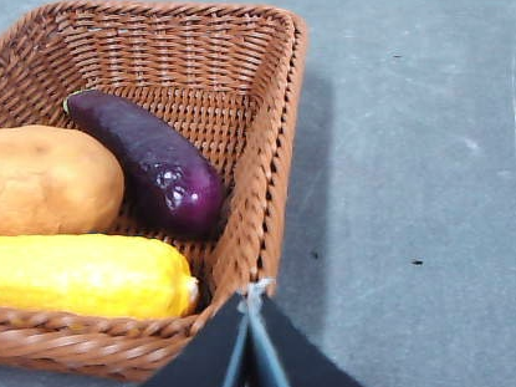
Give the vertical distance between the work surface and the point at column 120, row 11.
approx. 59 mm
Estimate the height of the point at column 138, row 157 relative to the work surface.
approx. 48 mm
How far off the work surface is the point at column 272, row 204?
approx. 62 mm
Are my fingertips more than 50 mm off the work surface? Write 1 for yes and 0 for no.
1
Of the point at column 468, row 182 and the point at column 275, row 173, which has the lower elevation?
the point at column 468, row 182
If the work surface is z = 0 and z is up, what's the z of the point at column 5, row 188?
approx. 62 mm
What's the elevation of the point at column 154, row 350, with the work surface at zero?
approx. 64 mm
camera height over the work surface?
approx. 210 mm
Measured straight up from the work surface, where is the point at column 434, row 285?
approx. 0 mm
